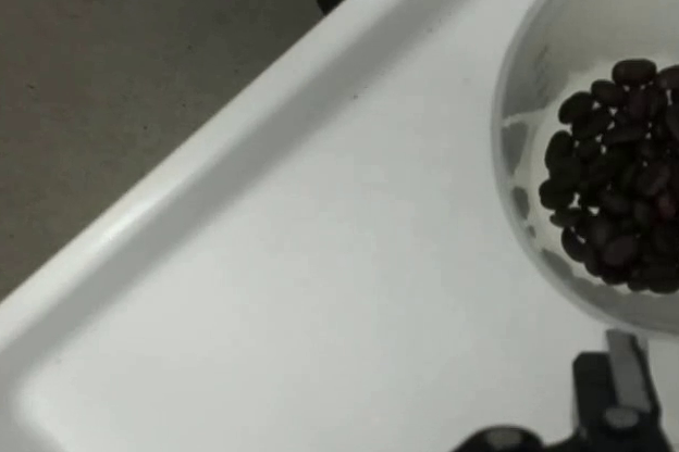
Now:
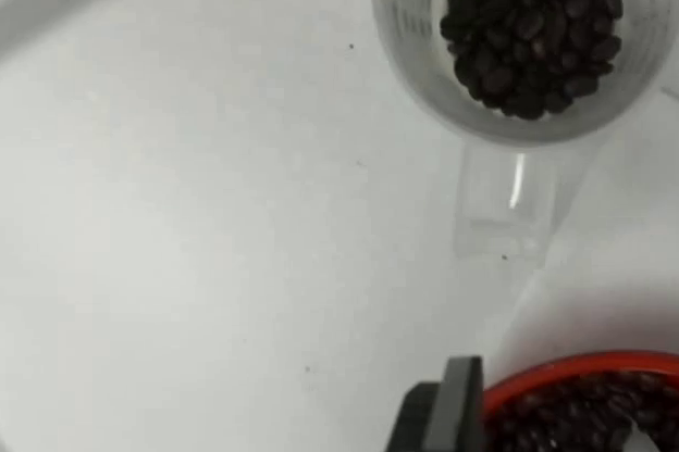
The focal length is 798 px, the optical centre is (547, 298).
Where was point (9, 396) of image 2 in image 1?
out of view
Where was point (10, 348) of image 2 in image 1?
out of view
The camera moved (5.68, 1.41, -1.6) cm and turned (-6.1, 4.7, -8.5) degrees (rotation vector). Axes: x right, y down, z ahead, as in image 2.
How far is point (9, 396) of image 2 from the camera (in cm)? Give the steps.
In image 1: out of view, so can't triangulate
Depth ≈ 32.2 cm
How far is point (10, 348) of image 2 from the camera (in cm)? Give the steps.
In image 1: out of view, so can't triangulate
Depth ≈ 31.7 cm
